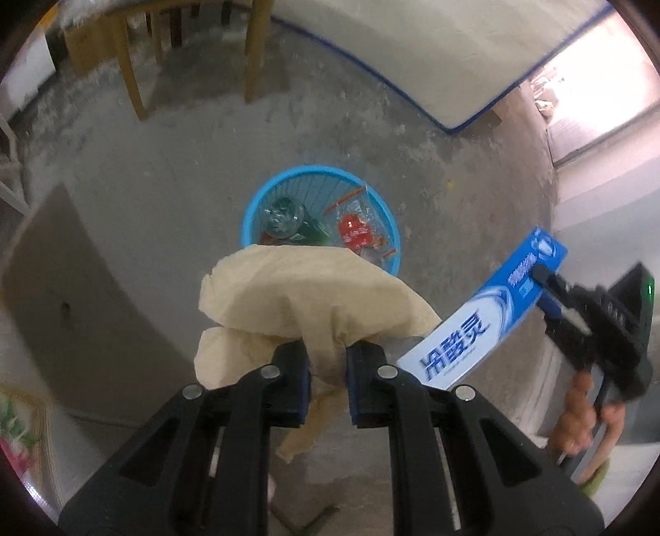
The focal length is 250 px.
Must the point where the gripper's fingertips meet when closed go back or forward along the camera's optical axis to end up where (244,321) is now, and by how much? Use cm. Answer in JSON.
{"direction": "back", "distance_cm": 2.1}

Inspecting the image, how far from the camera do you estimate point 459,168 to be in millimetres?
863

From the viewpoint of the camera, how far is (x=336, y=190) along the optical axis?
43.4cm

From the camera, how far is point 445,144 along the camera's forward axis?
869 millimetres

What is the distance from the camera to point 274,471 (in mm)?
446

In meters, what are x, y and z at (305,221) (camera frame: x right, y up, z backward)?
(-0.041, 0.064, -0.389)

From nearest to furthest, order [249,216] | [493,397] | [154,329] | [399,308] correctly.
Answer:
[399,308] < [249,216] < [154,329] < [493,397]

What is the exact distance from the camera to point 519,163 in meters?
1.145

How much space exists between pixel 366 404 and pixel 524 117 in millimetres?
2682

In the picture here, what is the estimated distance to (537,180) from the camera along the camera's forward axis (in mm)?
1215

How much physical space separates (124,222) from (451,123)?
1.170 meters

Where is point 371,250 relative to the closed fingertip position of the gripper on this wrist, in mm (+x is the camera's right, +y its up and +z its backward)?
(66, 55, -283)

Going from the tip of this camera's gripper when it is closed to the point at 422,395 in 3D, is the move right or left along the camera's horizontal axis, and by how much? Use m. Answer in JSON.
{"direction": "right", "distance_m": 0.026}

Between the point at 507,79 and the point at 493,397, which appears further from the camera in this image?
the point at 493,397

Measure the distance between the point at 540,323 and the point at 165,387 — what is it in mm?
1486

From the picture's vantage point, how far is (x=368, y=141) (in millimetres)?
729

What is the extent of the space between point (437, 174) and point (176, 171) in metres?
0.819

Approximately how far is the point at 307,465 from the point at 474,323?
56.4 cm

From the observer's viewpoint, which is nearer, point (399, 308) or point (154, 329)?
point (399, 308)

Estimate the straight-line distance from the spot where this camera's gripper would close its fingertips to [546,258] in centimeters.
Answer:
20.9

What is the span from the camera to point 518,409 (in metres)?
0.770

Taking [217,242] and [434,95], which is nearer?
[217,242]

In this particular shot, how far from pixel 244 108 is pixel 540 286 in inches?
31.21

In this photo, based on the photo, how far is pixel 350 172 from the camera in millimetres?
679

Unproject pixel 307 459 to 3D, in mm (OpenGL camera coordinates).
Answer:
(-59, -476, -476)

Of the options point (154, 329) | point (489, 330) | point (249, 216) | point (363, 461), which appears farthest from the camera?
point (363, 461)

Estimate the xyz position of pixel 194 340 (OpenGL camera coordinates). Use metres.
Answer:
(-0.292, -0.165, -0.464)
